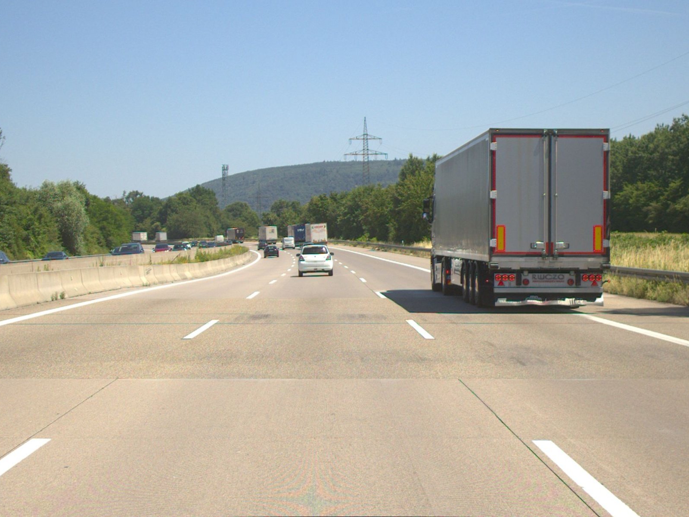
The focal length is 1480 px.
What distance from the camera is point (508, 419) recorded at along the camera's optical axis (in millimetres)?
12741

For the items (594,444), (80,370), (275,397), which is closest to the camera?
(594,444)

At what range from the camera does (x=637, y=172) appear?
30599mm

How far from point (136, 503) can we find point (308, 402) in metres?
5.42

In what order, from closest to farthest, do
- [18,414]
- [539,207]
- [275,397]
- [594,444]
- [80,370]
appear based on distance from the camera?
[594,444]
[18,414]
[275,397]
[80,370]
[539,207]

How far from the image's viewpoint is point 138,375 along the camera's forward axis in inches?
656

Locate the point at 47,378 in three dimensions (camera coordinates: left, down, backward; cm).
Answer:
(331, 132, -1640)

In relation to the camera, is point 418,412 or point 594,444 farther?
point 418,412

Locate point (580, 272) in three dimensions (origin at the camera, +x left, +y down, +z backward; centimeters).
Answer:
(-530, 31, -3316)

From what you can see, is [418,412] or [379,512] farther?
[418,412]

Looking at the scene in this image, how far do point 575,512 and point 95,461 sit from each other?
3.62 meters

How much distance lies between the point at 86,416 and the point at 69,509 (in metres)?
4.51

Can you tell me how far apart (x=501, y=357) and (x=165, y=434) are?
8498 mm

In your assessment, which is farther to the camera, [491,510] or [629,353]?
[629,353]

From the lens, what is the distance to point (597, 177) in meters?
30.5

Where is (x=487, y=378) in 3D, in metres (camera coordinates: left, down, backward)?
(-1.61, 1.33, -16.55)

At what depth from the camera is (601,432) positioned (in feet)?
39.1

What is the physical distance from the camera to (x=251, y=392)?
1506 cm

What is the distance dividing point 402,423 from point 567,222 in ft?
61.3

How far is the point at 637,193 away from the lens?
30586mm

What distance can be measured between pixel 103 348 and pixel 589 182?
13.1m

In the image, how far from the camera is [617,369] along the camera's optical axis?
58.4ft

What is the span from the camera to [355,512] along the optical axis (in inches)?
328
